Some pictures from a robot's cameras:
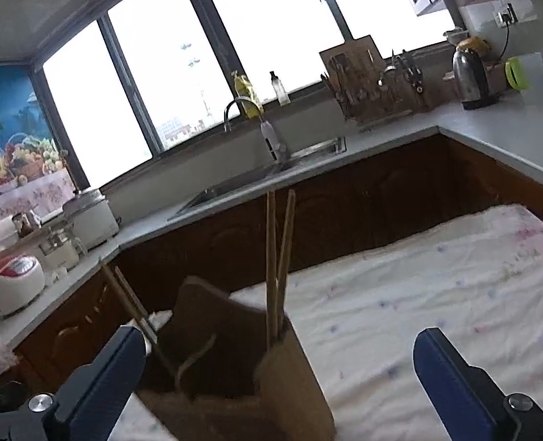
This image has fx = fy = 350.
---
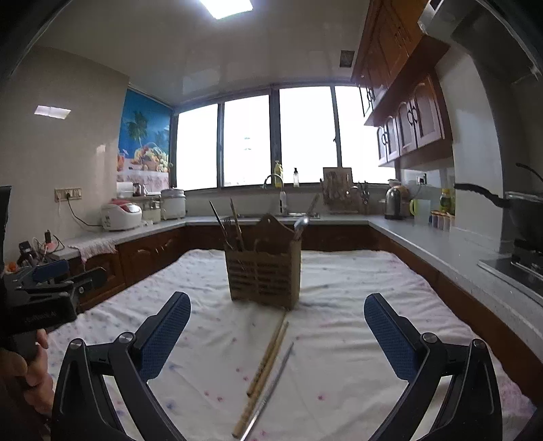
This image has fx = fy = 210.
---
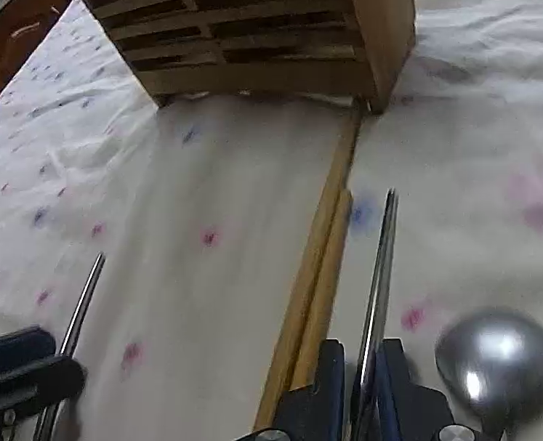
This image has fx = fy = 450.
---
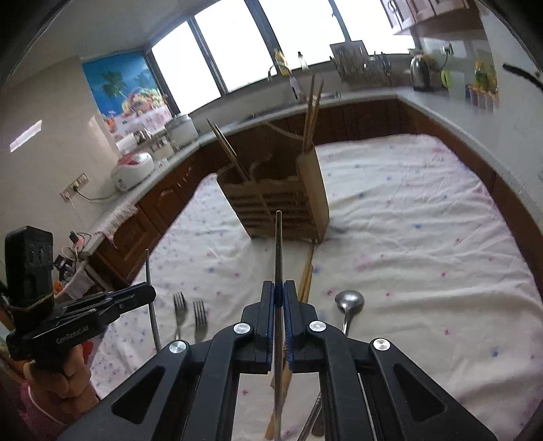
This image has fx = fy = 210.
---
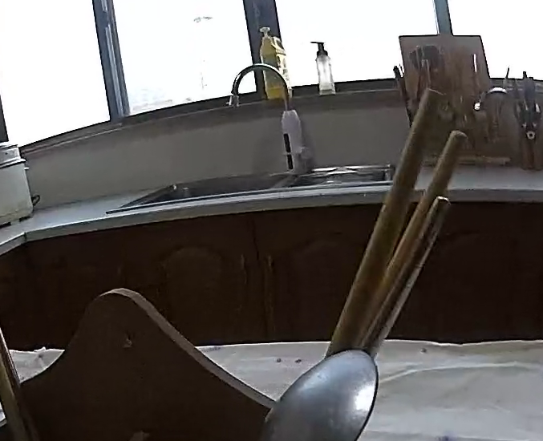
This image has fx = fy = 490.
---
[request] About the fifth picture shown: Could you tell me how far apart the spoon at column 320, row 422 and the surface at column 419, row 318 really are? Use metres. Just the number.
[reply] 1.14
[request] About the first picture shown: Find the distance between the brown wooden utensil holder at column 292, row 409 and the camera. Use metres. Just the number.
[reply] 0.23
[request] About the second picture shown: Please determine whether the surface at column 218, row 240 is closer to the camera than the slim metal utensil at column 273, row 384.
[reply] nope
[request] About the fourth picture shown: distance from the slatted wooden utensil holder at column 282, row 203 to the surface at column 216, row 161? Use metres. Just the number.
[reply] 1.38
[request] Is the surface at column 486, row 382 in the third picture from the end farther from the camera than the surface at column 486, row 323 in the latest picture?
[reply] nope
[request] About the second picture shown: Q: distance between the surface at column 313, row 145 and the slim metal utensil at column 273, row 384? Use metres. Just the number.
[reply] 2.17
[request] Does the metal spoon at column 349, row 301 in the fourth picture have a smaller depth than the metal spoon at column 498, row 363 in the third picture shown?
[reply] nope
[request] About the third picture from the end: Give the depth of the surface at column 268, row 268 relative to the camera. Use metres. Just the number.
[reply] 0.16
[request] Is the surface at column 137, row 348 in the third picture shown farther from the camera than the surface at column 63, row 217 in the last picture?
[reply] nope
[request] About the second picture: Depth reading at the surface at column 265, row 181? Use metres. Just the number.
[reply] 1.95
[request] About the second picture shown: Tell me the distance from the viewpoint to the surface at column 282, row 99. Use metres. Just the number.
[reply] 2.00
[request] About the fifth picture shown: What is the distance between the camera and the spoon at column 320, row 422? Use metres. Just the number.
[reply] 0.10
